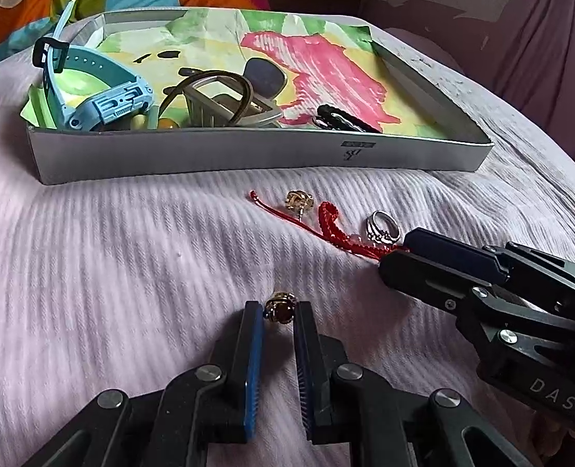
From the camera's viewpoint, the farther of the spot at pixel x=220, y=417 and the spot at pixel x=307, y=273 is the spot at pixel x=307, y=273.
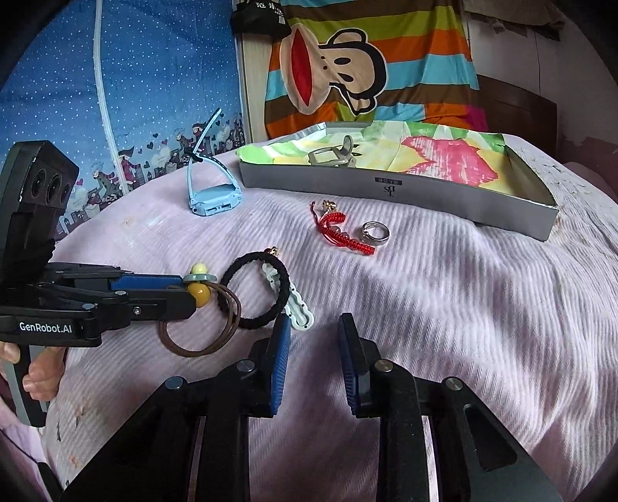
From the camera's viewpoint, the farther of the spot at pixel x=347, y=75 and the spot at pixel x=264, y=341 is the spot at pixel x=347, y=75.
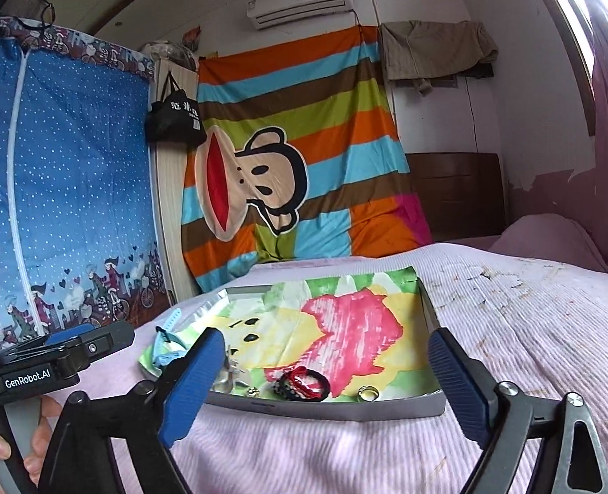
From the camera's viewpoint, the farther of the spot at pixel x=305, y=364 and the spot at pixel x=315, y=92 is the spot at pixel x=315, y=92.
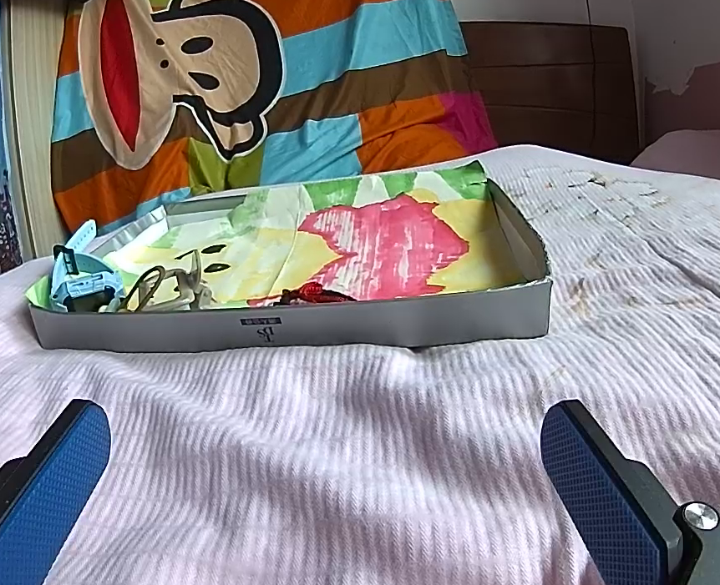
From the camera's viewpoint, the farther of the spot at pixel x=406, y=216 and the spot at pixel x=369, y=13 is the spot at pixel x=369, y=13.
